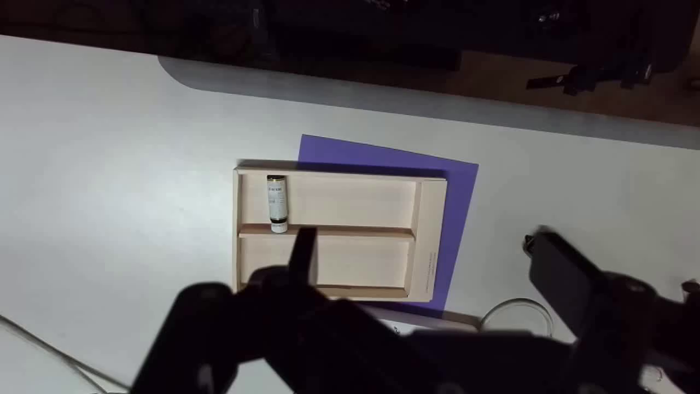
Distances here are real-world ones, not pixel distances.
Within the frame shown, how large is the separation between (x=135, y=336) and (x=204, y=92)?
0.36 m

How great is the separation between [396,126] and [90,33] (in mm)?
1146

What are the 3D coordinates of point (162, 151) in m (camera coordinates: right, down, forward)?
(-0.249, -0.062, 0.526)

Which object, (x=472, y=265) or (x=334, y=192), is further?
(x=472, y=265)

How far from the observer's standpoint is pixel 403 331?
58.9 centimetres

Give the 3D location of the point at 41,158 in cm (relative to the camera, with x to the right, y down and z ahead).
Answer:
(-39.4, -5.0, 50.9)

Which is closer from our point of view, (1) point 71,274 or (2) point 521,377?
(2) point 521,377

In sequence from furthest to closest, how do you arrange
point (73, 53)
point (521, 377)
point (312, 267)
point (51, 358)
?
point (51, 358) → point (73, 53) → point (312, 267) → point (521, 377)

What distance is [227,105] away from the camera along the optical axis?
524mm

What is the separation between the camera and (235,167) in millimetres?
545

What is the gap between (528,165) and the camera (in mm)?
594

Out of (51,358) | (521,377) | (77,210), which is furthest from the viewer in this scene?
(51,358)

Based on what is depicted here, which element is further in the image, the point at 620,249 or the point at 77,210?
the point at 620,249

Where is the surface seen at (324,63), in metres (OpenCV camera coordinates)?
(-0.088, -0.424, 1.256)

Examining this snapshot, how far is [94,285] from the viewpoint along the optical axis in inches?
21.89

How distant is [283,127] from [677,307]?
0.48 metres

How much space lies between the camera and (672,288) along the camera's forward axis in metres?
0.69

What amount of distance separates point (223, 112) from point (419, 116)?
10.34 inches

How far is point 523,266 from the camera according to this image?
63.4 cm

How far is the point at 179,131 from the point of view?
523mm

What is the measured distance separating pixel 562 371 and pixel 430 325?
0.56 m

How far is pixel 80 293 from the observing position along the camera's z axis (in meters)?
0.56

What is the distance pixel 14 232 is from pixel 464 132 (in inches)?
24.34
